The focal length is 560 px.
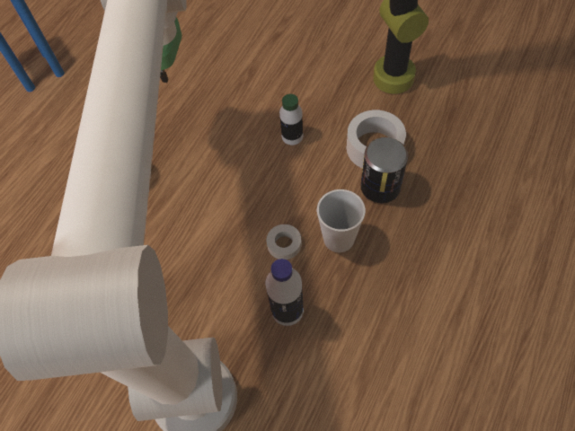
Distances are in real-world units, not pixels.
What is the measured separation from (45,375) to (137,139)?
0.773 feet

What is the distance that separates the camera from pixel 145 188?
1.771 feet

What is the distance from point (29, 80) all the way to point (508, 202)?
998 millimetres

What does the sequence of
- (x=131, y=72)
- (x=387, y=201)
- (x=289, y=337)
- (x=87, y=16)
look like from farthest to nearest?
(x=87, y=16) → (x=387, y=201) → (x=289, y=337) → (x=131, y=72)

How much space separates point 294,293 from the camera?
2.712 feet

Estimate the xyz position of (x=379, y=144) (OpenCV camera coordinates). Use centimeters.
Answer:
(15.8, -12.3, 96.8)

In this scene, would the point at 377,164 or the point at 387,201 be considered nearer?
the point at 377,164

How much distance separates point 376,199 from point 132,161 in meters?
0.580

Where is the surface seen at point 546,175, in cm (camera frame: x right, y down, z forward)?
(48.2, -7.4, 105.0)

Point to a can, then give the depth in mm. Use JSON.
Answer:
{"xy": [384, 170], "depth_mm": 944}

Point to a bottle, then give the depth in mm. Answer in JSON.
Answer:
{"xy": [285, 293], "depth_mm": 820}

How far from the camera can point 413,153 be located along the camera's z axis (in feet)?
3.572

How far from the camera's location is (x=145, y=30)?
663 mm

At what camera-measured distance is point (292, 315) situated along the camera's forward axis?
0.894m

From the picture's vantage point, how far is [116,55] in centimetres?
61.9

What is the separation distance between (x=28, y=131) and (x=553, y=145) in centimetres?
104.8

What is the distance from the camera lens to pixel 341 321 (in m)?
0.932

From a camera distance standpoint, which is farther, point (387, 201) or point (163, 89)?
point (163, 89)

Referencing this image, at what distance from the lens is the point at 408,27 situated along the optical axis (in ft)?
3.322
